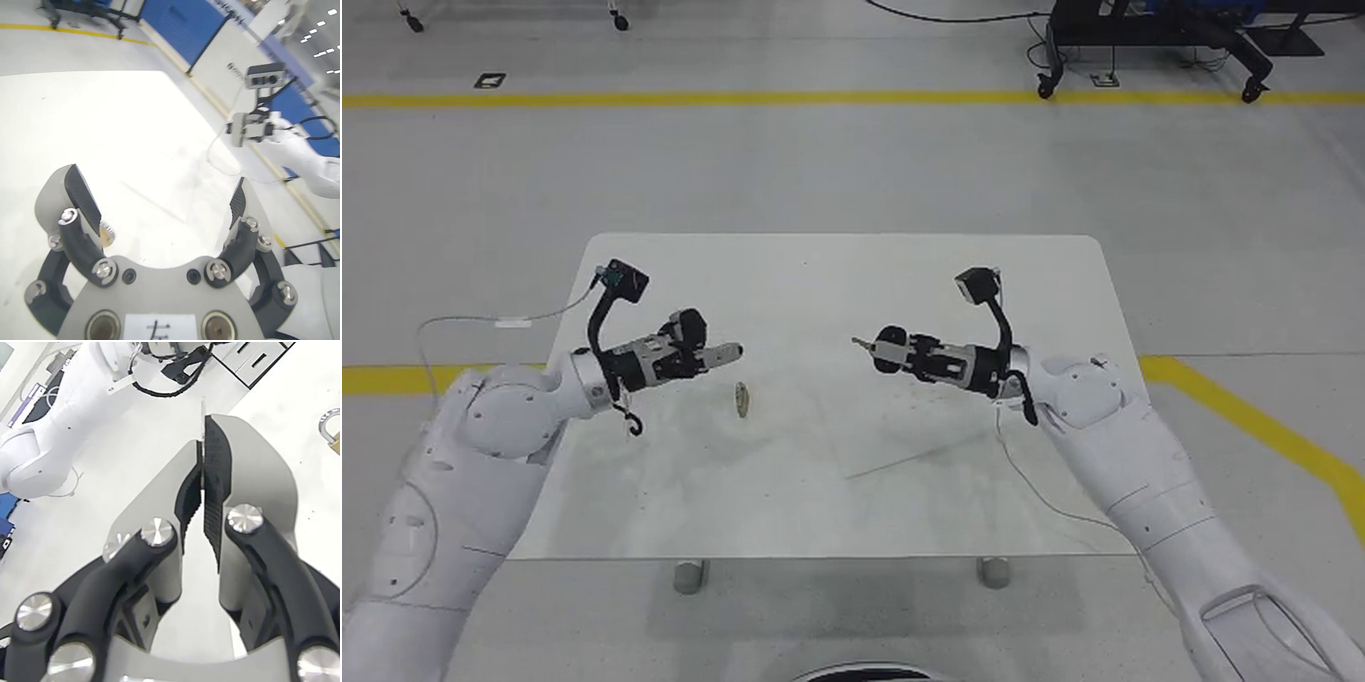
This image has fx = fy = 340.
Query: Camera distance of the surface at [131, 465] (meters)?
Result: 3.54m.
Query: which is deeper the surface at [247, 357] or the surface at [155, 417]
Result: The surface at [155, 417].
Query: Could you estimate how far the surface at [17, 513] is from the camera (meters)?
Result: 5.68m.
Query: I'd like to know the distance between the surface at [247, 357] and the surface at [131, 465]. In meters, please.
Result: 1.79m.
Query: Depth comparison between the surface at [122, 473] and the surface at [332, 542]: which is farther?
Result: The surface at [122, 473].
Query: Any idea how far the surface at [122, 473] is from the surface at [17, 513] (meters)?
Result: 2.89m.
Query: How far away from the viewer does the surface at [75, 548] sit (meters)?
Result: 3.52m.
